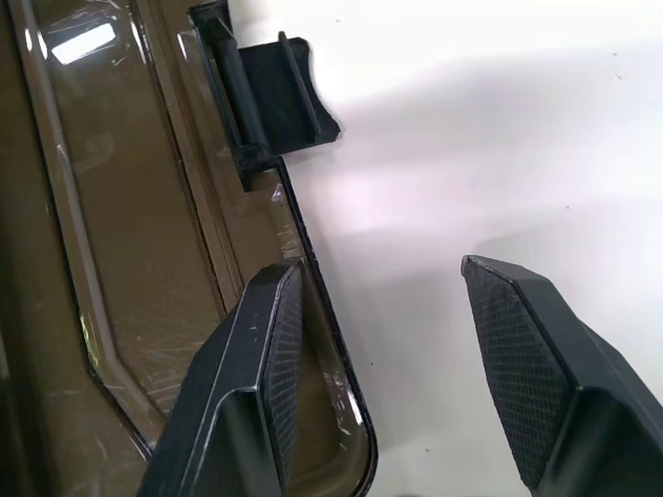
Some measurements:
Input: Guess how far the bare pale table seen at <468, 134> is from the lens. Don't guess: give 'NOT_FOUND' if it isn't shown.
Output: 117 millimetres
Input: what depth is the point at <587, 290> at
Output: 107 millimetres
Input: Say whether the point at <422, 457> sits closer to the lens than the point at <528, 368> does. Write 1 for yes and 0 for no.
Output: 0
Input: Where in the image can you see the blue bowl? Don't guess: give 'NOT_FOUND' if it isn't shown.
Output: NOT_FOUND
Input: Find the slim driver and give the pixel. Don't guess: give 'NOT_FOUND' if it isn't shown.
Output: NOT_FOUND
